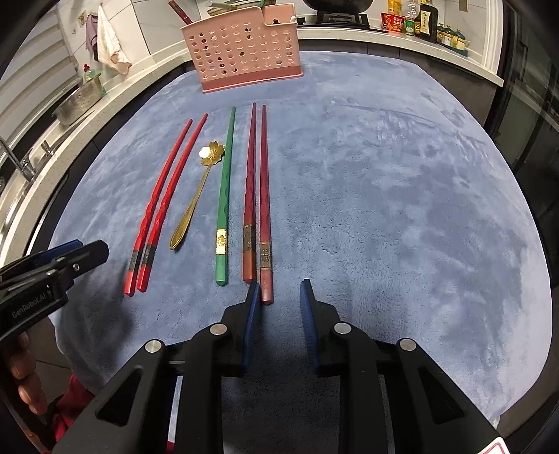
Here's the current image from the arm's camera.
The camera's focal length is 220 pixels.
camera-to-spot at x=377, y=121 minus camera-to-spot at x=301, y=200? Measure in centimeters. Just the number.
Answer: 4
camera-to-spot at x=171, y=280 minus camera-to-spot at x=401, y=327? Measure in centimeters. Just the number.
Answer: 4
camera-to-spot at x=322, y=156 minus camera-to-spot at x=344, y=285? Measure in centimeters. Just the number.
Answer: 6
Are the camera and the spot at x=393, y=287 less than 20 centimeters apart? Write 1 for yes and 0 for no.
Answer: 1
What distance separates the spot at x=301, y=200 from the spot at x=171, y=280? Measure in centimeters. Just the number.
Answer: 11
The spot at x=322, y=156 from the spot at x=377, y=121, distance? Measure in centimeters. Just the number.
Answer: 10
